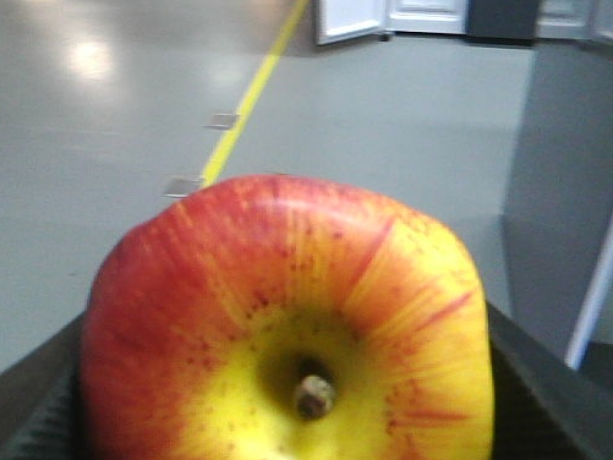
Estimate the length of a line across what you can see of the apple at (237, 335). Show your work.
Actual size ≈ 6.2 cm
Edges: (82, 335), (487, 335)
Apparent size = 487 − 82 = 405 px
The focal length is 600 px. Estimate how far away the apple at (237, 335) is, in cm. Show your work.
Depth = focal length × actual size ÷ apparent size = 600 × 6.2 ÷ 405 = 9.2 cm
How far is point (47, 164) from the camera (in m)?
2.19
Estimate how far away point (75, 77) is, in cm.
276.7
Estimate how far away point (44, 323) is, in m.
1.58
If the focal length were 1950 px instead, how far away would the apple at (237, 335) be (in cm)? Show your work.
Depth = focal length × actual size ÷ apparent size = 1950 × 6.2 ÷ 405 = 29.9 cm
